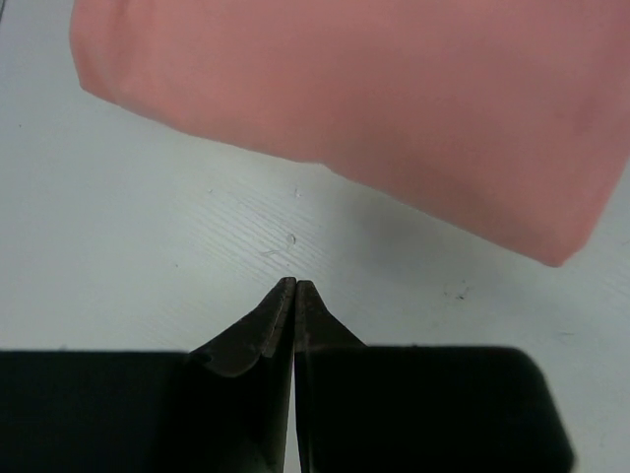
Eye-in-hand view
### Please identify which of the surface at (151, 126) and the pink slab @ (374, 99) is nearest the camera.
pink slab @ (374, 99)

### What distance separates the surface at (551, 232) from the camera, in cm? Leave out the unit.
19.0

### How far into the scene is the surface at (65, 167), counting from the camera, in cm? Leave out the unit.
22.3

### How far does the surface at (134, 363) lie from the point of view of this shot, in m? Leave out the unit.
0.033

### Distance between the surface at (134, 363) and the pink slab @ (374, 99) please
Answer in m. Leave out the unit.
0.172

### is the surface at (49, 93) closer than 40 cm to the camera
yes

